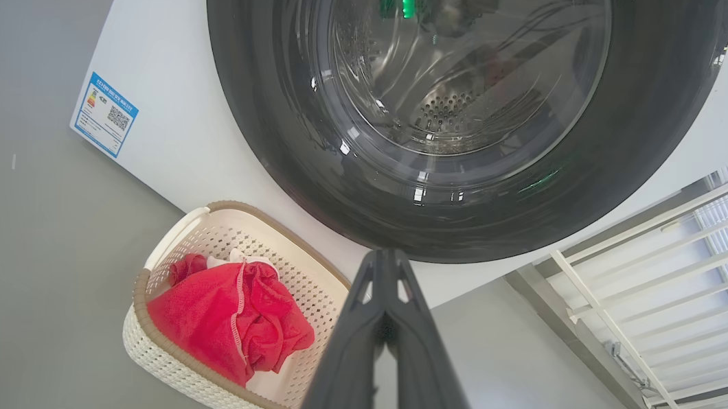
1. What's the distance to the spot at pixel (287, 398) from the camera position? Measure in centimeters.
49.6 cm.
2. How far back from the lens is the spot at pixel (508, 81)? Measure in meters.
0.374 m.
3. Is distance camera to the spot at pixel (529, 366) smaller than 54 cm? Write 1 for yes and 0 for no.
0
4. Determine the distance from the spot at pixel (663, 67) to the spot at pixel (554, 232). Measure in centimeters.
19.8 cm.
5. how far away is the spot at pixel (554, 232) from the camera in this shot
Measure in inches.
15.5 in.
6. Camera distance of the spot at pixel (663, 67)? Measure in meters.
0.288 m.
